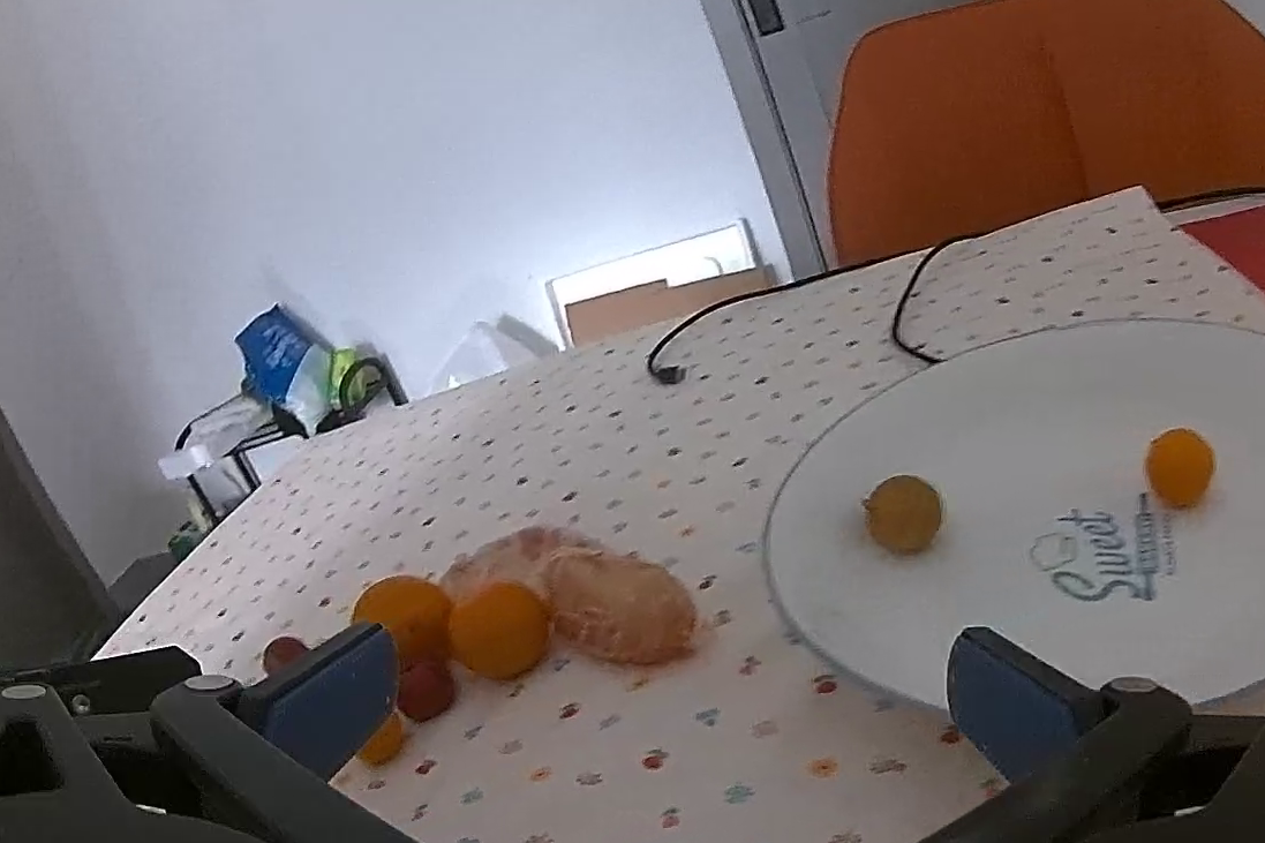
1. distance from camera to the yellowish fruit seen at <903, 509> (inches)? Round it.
11 inches, roughly.
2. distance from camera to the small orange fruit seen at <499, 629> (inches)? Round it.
12 inches, roughly.
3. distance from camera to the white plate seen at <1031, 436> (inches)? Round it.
12 inches, roughly.
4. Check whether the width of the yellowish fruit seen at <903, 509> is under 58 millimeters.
yep
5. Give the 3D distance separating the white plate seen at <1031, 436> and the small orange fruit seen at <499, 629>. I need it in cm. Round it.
It's about 21 centimeters.
